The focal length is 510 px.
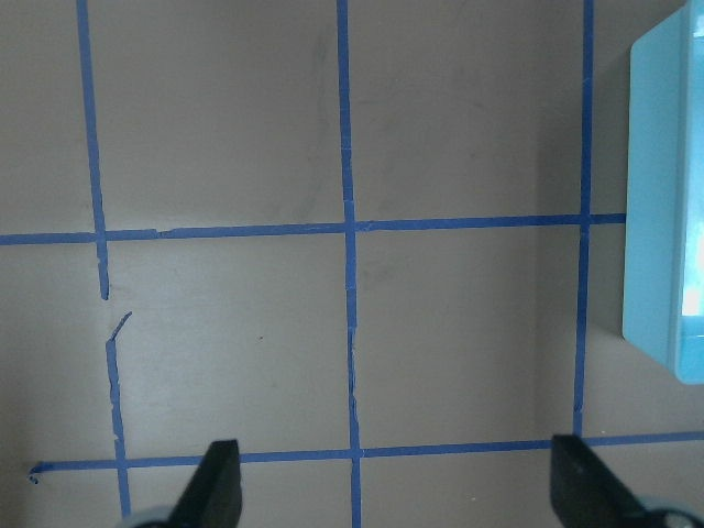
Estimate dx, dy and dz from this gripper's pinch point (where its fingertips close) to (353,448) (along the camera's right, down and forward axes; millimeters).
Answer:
(-12, 139, 385)

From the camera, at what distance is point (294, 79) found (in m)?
0.49

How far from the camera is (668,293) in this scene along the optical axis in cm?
44.7

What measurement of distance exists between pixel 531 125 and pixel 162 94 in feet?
1.18

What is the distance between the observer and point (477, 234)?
518mm

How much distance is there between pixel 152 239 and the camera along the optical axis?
508mm

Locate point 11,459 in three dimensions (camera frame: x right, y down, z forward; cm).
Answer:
(-36.1, 20.6, 53.5)

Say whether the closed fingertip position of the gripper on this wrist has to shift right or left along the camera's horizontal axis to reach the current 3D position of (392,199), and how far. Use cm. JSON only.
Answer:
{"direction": "right", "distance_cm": 2.6}

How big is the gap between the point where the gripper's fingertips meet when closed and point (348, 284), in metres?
0.36

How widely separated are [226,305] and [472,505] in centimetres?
34.4

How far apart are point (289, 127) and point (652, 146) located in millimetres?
338

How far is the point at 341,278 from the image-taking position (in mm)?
520

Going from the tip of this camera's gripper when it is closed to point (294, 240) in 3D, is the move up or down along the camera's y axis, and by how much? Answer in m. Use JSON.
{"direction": "up", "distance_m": 0.081}

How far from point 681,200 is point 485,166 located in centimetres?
17.1

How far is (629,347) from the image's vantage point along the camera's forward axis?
1.773 ft

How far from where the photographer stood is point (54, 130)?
49.1cm

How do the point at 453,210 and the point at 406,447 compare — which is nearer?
the point at 453,210

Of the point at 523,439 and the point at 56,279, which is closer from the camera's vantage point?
the point at 56,279

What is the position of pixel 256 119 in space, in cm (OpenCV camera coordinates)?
(-9.4, -14.0, 49.5)

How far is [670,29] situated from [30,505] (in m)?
0.78

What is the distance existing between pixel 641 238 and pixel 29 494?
681 millimetres

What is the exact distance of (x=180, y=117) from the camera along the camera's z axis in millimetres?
493

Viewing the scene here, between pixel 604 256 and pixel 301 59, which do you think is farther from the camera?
pixel 604 256

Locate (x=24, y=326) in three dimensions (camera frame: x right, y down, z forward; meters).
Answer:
(-0.334, 0.063, 0.516)

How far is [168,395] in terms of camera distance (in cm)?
53.1
